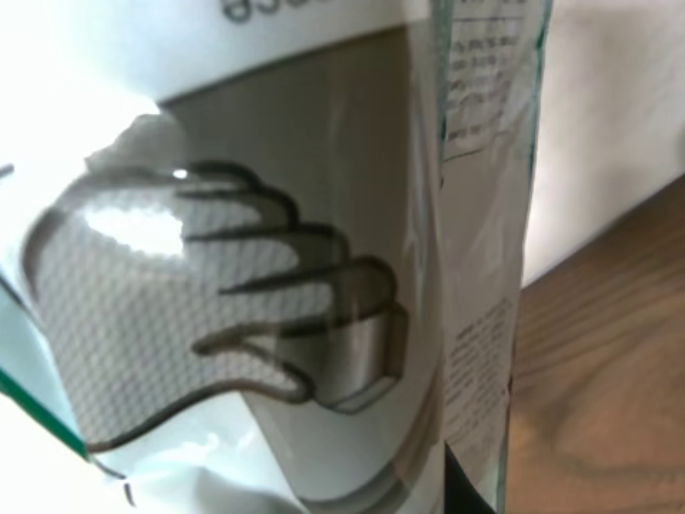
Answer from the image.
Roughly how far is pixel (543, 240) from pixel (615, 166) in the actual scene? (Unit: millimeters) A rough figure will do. 62 mm.
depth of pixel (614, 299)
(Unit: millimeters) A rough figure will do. 269 mm.
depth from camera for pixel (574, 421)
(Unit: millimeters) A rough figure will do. 270 mm.
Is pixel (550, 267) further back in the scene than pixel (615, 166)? Yes.
